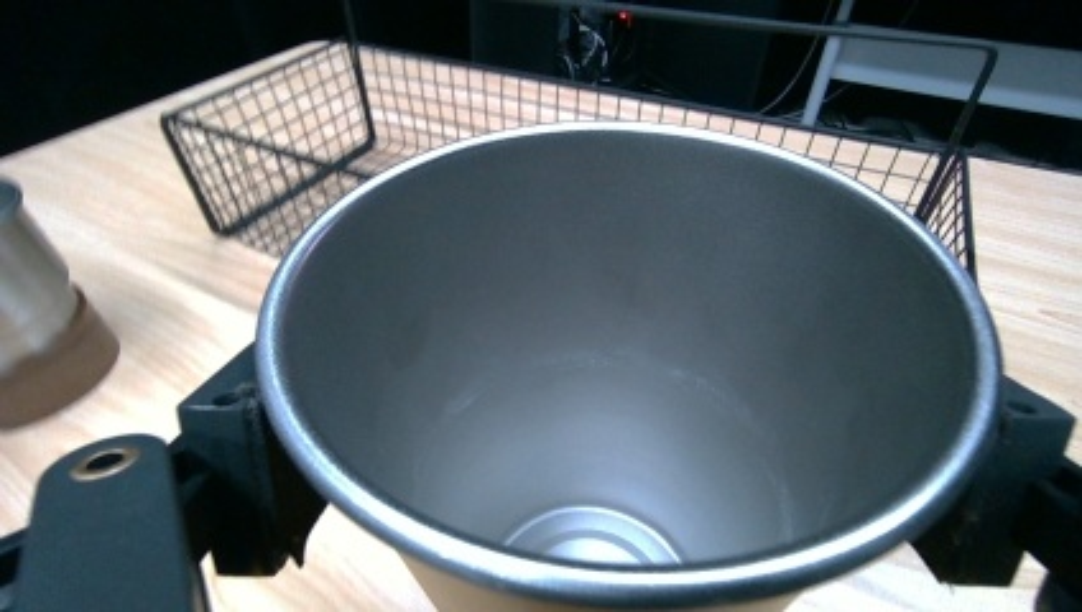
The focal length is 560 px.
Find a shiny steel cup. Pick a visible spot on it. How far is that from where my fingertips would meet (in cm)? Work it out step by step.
Where the fingertips would meet: at (583, 338), depth ≈ 11.2 cm
Shiny steel cup: at (629, 353), depth ≈ 12.6 cm
Ahead = object depth − fingertip depth = 12.6 − 11.2 = 1.4 cm
Right of the fingertips ≈ 1.1 cm
Down from the fingertips ≈ 0.4 cm
Distance = √(ahead² + right² + down²) = √(1.4² + 1.1² + 0.4²) = 1.8 cm
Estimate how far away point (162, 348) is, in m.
0.272
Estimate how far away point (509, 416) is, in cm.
12.9
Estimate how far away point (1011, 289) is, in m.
0.290
